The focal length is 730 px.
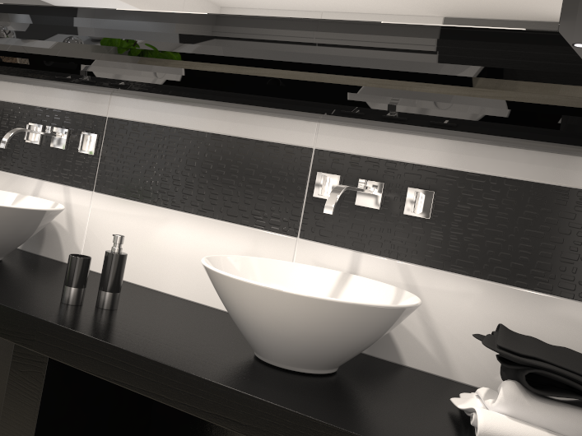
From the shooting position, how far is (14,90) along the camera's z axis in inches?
113

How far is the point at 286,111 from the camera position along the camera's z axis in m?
2.16

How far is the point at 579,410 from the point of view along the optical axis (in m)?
1.49

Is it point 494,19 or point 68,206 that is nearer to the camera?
point 494,19

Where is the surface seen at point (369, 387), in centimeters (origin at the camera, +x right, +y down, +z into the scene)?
(18, 40, 177)

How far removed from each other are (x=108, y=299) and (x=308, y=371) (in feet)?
2.09

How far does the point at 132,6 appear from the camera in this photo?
2.25m

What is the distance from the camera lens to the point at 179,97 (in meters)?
2.34

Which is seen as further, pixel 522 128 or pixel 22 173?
pixel 22 173

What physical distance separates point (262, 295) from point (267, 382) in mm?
193

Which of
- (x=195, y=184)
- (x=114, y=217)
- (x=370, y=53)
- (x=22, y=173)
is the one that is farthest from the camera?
(x=22, y=173)

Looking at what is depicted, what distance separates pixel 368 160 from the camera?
7.02 feet

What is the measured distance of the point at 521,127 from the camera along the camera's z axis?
178 centimetres

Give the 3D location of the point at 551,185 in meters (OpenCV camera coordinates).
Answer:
(0.67, -0.08, 1.90)

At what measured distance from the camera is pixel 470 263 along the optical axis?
6.54 ft

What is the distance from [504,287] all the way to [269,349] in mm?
653

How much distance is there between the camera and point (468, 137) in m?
1.93

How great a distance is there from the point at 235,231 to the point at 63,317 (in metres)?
0.66

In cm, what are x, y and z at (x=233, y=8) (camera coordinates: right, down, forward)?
(-17, -61, 207)

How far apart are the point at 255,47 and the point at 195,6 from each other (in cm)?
25

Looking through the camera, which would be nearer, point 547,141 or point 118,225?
point 547,141

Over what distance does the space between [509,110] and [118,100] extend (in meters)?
1.44

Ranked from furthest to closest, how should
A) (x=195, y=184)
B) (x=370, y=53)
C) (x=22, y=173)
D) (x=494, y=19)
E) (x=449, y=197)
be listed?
(x=22, y=173) > (x=195, y=184) > (x=449, y=197) > (x=370, y=53) > (x=494, y=19)
